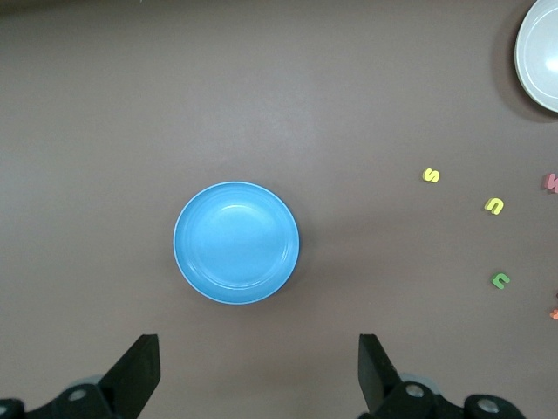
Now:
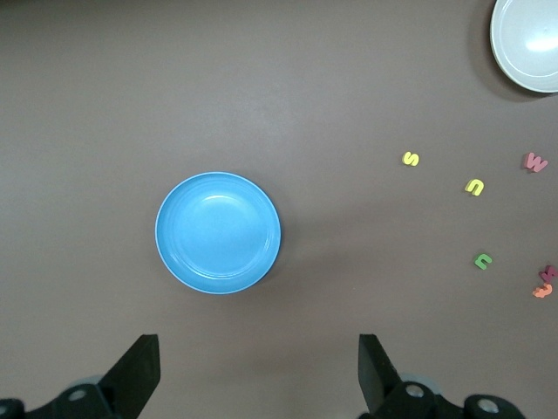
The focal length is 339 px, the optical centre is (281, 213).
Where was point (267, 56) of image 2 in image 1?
[292, 68]
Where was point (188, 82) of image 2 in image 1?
[213, 91]
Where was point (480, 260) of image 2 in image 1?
[498, 279]
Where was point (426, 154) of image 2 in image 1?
[447, 172]
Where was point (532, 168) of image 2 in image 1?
[552, 189]
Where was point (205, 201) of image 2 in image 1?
[224, 210]
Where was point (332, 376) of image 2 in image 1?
[344, 392]
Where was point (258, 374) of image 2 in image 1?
[269, 388]
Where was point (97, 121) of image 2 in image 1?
[120, 127]
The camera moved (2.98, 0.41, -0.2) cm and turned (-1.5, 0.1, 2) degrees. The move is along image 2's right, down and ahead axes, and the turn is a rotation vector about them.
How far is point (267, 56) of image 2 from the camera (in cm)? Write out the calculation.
In image 1: (292, 68)
Lens distortion: small
Corrected for the turn = (292, 68) rotated by (1.5, -0.1, -2) degrees = (286, 57)
Shift in x = 286 - 267 = 19 px
Pixels from centre = 286 - 281 = 5 px
Depth = (focal length * move right - pixels from centre * move ahead) / shift = (339 * 2.98 - 5 * (-0.2)) / 19 = (1010.22 - (-1)) / 19 = 1011.22 / 19 = 53.2 cm
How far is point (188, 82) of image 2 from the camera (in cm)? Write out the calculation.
In image 1: (213, 91)
Lens distortion: small
Corrected for the turn = (213, 91) rotated by (1.5, -0.1, -2) degrees = (207, 83)
Shift in x = 207 - 188 = 19 px
Pixels from centre = 207 - 281 = -74 px
Depth = (focal length * move right - pixels from centre * move ahead) / shift = (339 * 2.98 - (-74) * (-0.2)) / 19 = (1010.22 - 14.8) / 19 = 995.42 / 19 = 52.4 cm
